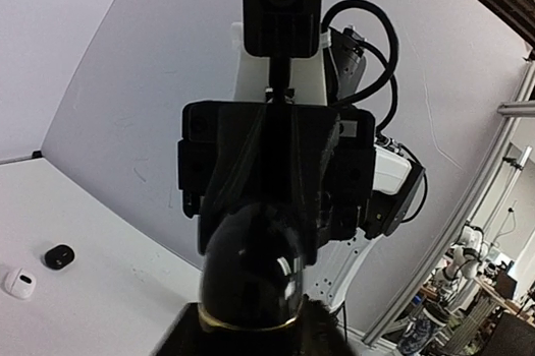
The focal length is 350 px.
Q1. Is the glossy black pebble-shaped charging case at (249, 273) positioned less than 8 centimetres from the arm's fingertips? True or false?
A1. true

